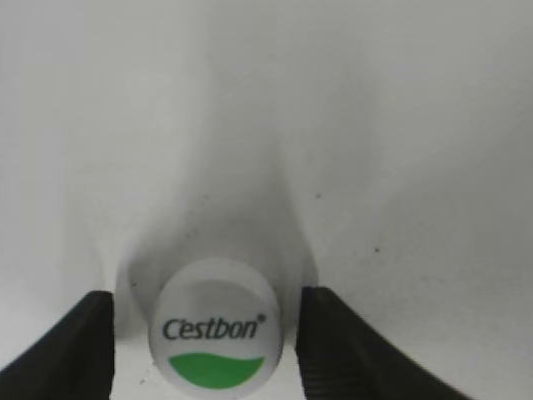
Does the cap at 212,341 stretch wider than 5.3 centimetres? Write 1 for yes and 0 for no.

0

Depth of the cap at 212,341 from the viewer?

10.0 centimetres

